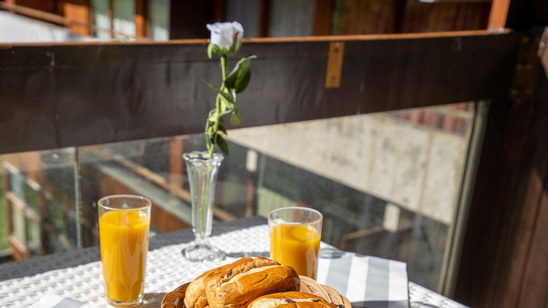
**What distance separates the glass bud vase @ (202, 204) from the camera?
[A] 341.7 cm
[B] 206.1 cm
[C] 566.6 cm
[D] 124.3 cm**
D

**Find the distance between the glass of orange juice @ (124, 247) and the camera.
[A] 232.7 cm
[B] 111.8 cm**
B

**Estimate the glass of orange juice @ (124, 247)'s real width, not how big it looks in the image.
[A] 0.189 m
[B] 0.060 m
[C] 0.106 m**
B

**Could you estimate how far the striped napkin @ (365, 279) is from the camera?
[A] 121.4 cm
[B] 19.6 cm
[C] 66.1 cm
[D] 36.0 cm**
A

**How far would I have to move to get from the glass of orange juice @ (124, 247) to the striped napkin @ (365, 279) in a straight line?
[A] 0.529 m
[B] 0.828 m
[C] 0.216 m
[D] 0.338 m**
D

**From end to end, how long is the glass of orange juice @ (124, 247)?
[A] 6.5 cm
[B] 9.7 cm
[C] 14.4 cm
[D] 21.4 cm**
C

